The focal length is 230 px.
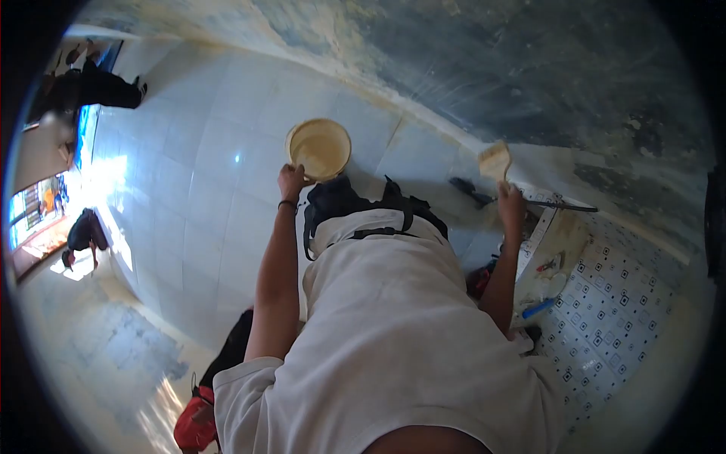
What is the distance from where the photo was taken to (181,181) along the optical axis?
1.261 meters

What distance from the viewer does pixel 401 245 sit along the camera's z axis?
37.8 centimetres

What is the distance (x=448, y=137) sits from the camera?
1246 millimetres

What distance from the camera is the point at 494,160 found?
53.2cm

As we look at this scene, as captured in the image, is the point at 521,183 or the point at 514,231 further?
the point at 521,183

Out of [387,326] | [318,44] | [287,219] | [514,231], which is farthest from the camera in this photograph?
[318,44]

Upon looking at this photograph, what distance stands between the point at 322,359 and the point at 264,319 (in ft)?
0.527

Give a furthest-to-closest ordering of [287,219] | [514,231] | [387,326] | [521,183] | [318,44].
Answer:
[521,183]
[318,44]
[287,219]
[514,231]
[387,326]

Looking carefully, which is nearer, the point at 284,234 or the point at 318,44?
the point at 284,234

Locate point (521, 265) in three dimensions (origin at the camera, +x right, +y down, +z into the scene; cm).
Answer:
(78.5, 20.6, 99.3)

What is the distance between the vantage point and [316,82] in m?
1.123

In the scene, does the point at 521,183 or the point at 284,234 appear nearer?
the point at 284,234

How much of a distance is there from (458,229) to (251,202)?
1.372 metres

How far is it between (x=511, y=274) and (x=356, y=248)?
0.319m

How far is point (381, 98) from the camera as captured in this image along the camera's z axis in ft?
3.766

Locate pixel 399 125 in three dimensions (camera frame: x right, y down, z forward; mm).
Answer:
(177, -568, 1231)

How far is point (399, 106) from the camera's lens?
3.882 ft

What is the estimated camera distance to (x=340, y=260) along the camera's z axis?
1.291ft

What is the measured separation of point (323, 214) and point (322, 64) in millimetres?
895

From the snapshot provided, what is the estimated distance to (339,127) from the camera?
632 mm

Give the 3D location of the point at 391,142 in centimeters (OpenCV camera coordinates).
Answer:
(13.0, -47.1, 126.3)

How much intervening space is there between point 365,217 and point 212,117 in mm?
1378

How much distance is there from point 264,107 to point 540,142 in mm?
1401
